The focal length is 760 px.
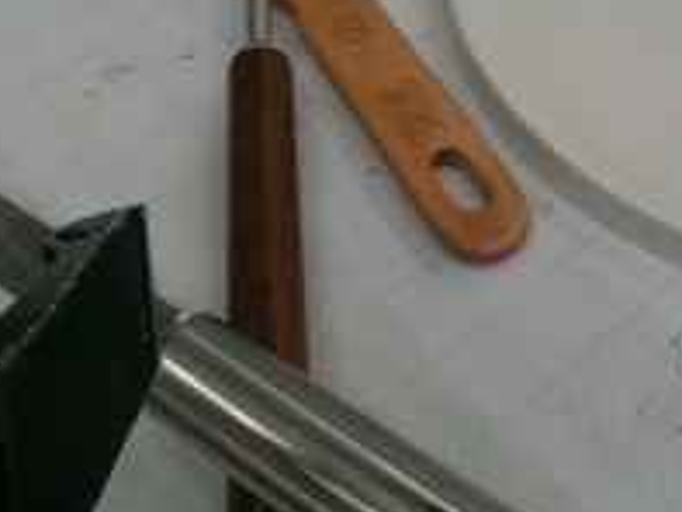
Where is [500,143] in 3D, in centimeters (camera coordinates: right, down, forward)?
(4.2, -3.0, 19.6)

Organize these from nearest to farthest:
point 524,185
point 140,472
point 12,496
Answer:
point 12,496, point 140,472, point 524,185

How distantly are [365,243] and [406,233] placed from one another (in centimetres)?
1.1

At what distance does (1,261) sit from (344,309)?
0.266 ft

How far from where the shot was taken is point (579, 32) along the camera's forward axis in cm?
20.0

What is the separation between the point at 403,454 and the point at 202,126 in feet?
0.37

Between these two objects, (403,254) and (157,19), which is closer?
(403,254)

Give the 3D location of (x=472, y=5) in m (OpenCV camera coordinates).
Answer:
(0.037, -0.070, 0.207)

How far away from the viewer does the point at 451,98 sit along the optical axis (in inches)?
7.65

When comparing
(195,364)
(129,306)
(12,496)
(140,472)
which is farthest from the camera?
(140,472)

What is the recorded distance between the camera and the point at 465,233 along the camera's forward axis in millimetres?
176

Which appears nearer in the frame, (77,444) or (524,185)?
(77,444)

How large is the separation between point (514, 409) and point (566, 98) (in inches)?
3.16

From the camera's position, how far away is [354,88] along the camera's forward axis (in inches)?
7.78

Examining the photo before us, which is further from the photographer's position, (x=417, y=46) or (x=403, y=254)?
(x=417, y=46)

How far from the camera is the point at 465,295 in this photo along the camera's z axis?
178mm

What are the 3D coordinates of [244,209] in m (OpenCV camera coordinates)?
(-0.022, -0.011, 0.173)

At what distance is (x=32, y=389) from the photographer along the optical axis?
0.07 metres

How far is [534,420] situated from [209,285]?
0.267 ft

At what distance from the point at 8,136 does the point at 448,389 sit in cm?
13.9

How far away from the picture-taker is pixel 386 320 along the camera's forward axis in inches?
6.93

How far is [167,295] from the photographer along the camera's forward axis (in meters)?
0.18

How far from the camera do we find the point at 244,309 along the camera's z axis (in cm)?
16.2
